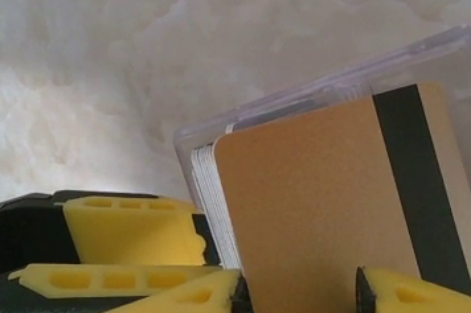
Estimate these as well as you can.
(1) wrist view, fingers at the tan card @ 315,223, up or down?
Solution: up
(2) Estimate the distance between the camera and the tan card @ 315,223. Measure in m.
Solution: 0.092
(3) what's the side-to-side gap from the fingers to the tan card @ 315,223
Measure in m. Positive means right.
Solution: 0.002
